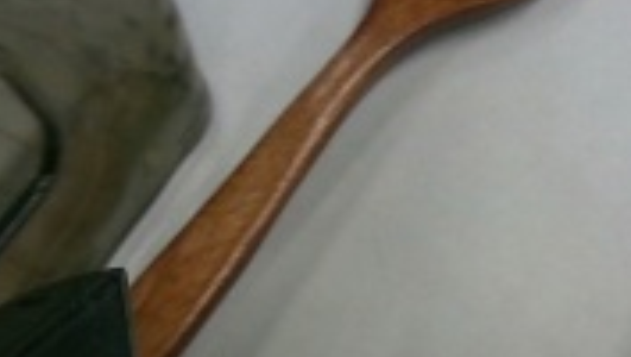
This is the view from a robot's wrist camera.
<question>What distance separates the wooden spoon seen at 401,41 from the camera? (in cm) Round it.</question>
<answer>16</answer>
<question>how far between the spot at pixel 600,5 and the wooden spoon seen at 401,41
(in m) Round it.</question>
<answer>0.05</answer>
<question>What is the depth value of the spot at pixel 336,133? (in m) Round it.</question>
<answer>0.16</answer>
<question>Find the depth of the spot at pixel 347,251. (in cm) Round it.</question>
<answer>15</answer>
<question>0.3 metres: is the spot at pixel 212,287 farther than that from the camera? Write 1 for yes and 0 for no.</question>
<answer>0</answer>
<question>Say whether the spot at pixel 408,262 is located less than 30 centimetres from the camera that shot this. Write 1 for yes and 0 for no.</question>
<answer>1</answer>
